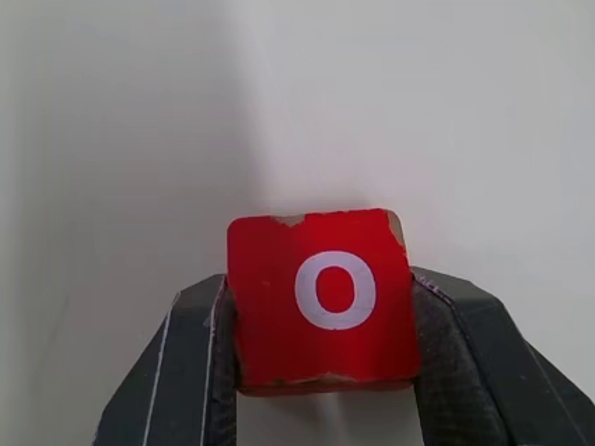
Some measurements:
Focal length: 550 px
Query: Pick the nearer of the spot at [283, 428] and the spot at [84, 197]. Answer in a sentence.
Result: The spot at [283, 428] is closest.
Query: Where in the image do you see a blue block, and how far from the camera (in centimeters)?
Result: I can't answer that: there isn't a blue block in the photo.
